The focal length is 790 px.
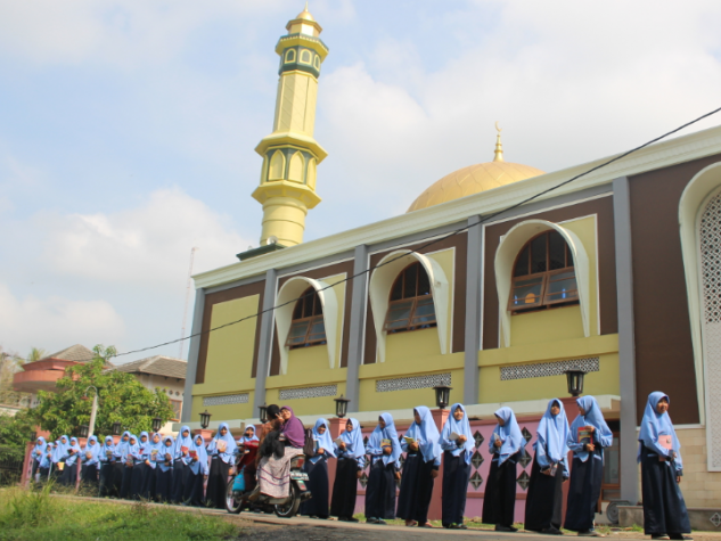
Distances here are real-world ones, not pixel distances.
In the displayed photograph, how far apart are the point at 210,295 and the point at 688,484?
13.5 meters

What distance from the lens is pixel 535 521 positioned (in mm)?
8309

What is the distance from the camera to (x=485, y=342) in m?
14.5

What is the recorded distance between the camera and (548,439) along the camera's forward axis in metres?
8.45

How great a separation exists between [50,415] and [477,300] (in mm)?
17955

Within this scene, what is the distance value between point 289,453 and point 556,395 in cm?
586

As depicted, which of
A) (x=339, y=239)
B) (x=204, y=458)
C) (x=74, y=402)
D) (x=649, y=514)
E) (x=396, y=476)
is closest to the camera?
(x=649, y=514)

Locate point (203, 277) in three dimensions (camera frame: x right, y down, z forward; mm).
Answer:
(-4230, 184, 21362)

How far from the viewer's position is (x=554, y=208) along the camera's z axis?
14.1m

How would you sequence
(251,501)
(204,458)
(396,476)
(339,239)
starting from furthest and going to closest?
1. (339,239)
2. (204,458)
3. (396,476)
4. (251,501)

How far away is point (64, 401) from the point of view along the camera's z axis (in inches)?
1060

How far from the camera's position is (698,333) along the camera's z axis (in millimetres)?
11635

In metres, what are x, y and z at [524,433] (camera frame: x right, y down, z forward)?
(2.50, 2.48, 12.02)

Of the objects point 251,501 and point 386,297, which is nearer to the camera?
point 251,501

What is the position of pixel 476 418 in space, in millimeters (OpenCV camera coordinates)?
(1934, 2464, 13128)

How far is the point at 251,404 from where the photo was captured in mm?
18879

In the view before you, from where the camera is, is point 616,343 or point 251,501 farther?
point 616,343

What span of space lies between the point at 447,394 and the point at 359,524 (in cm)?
456

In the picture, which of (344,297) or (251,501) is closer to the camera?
(251,501)

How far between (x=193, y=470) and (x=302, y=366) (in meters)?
4.06

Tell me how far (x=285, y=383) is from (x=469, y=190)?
6.21 meters

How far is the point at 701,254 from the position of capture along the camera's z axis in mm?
12093

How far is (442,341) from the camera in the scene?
49.5ft
